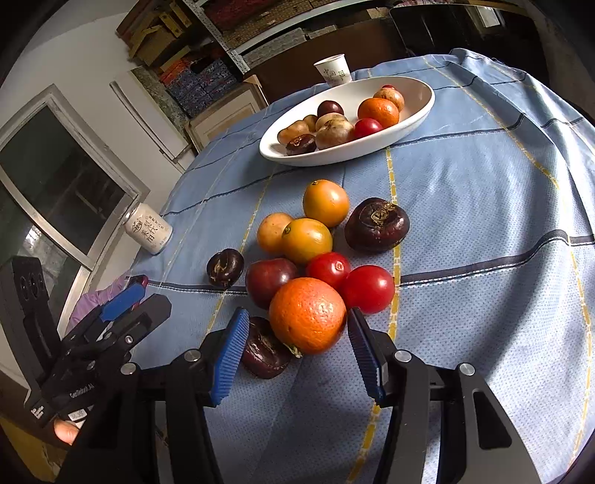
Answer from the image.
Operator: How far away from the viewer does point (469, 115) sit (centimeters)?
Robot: The depth at point (469, 115) is 19 cm.
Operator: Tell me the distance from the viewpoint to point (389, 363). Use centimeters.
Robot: The depth at point (389, 363) is 7 cm.
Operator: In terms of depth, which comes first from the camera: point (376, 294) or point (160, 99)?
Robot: When point (376, 294) and point (160, 99) are compared by distance to the camera, the closer is point (376, 294).
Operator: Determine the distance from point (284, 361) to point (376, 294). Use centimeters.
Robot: The vector from point (284, 361) to point (376, 294) has a length of 7 cm.
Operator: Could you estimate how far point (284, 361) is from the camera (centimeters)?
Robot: From where the picture was taken, point (284, 361) is about 13 cm away.
